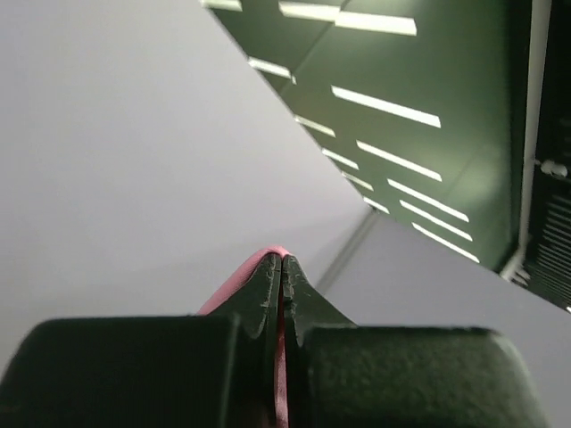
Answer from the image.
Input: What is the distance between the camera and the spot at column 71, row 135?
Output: 45.2 centimetres.
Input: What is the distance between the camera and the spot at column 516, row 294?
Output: 90.4 centimetres.
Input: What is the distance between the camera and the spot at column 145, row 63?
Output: 47.0 centimetres.
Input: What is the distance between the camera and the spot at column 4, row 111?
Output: 39.8 centimetres.
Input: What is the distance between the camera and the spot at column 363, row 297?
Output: 98.8 centimetres.
